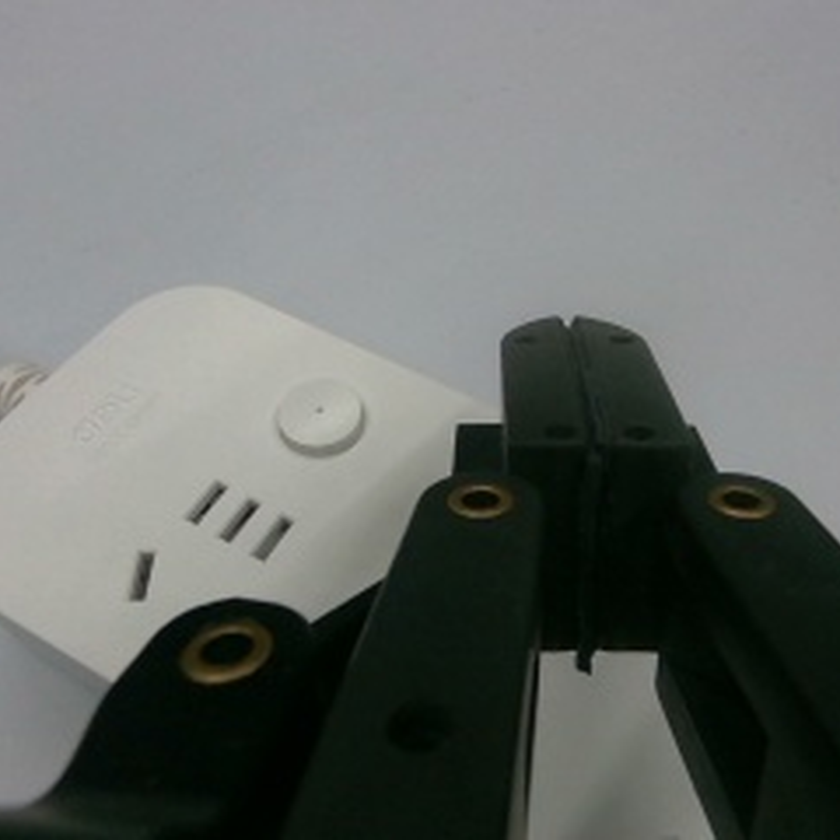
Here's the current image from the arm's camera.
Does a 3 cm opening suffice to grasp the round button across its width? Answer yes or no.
yes
